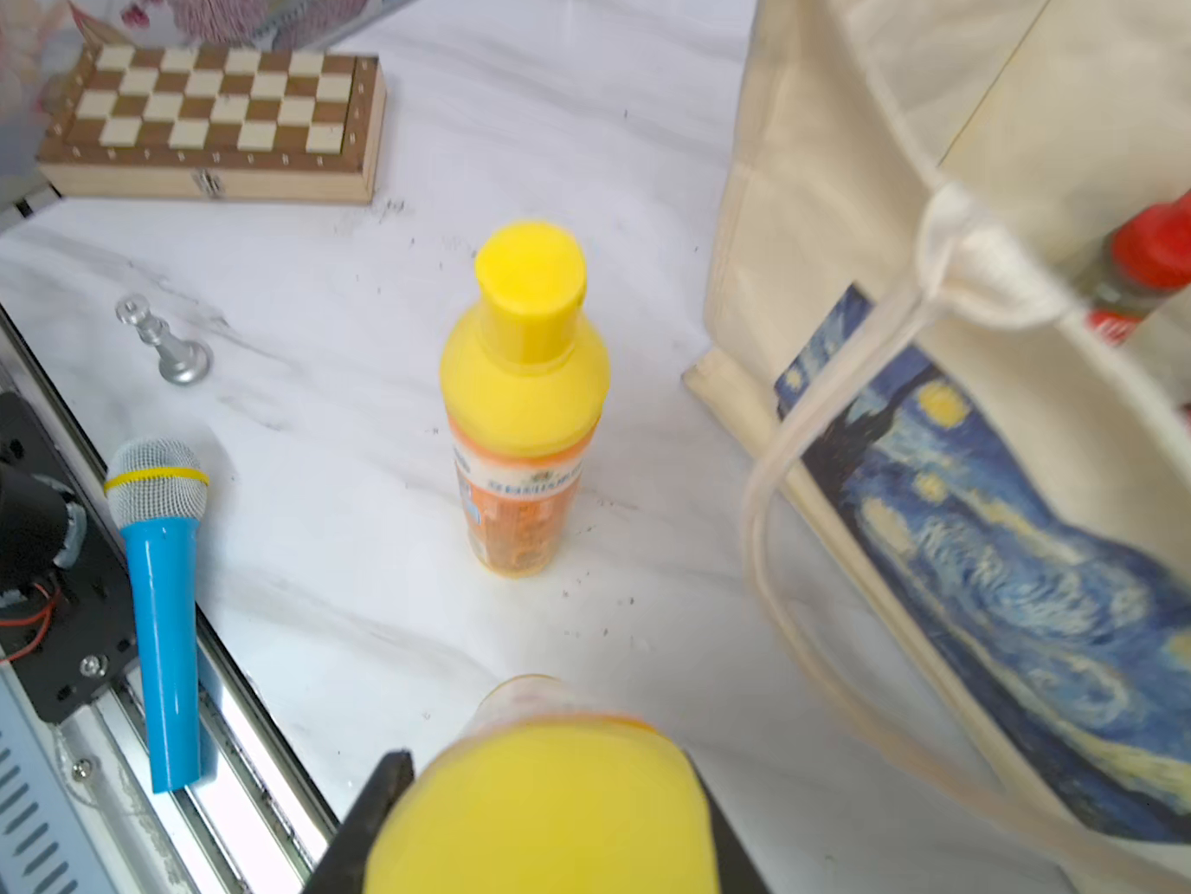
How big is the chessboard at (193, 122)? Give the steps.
Real span ≈ 24.6 cm
Opposite edges: (52, 119), (379, 126)
Span in the image = sqrt((379 - 52)^2 + (126 - 119)^2) = 327 px
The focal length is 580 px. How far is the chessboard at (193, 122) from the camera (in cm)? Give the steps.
Depth = focal length * real span / span in the image = 580 * 24.6 / 327 = 43.6 cm
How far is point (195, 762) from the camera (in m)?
0.302
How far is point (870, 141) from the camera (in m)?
0.174
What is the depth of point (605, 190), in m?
0.469
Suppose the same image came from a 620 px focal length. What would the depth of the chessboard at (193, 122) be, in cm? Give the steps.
Depth = focal length * real span / span in the image = 620 * 24.6 / 327 = 46.6 cm
